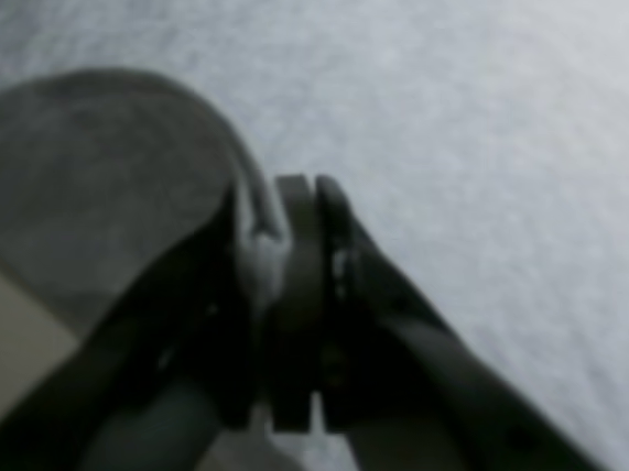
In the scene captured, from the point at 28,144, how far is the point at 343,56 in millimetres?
126

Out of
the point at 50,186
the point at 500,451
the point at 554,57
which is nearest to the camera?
the point at 500,451

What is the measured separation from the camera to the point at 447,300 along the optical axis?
24.1 cm

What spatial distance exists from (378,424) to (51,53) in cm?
14.1

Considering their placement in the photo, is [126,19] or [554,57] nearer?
[126,19]

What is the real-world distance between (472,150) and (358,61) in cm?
6.6

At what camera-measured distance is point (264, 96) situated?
8.11 inches

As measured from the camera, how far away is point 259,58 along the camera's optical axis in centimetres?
20.7

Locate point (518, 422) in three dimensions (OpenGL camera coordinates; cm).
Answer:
(2.1, -2.0, -6.5)

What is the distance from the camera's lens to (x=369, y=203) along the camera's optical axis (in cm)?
22.4

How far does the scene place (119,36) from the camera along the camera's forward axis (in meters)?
0.179

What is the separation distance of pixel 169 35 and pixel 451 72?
12.9cm

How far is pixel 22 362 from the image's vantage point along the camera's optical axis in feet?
0.493

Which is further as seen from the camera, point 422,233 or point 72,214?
point 422,233

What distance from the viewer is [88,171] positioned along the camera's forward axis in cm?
14.9

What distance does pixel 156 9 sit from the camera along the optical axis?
188 millimetres

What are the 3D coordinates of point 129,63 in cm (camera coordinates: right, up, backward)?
(-5.7, 5.3, -18.0)

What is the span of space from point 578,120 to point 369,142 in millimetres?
141

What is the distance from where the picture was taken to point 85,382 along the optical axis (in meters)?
0.067

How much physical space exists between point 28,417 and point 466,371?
49 mm

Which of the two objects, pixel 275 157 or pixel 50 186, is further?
pixel 275 157

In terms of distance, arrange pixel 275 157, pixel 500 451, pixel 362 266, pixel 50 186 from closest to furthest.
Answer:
1. pixel 500 451
2. pixel 362 266
3. pixel 50 186
4. pixel 275 157

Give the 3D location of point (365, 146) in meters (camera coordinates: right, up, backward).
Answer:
(0.019, 0.034, -0.228)
